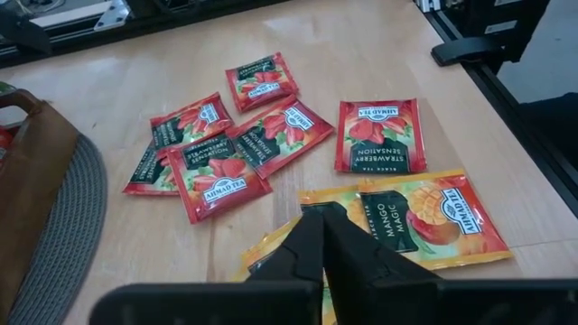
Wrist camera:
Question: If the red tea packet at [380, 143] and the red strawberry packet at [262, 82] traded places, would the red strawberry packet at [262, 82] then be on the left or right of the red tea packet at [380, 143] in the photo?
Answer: Right.

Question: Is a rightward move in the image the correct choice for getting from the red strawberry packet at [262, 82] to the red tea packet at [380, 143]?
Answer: Yes.

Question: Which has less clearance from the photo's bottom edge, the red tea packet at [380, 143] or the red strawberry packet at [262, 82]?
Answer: The red tea packet.

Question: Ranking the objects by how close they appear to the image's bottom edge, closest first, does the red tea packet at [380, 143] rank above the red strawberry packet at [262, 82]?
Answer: Yes.

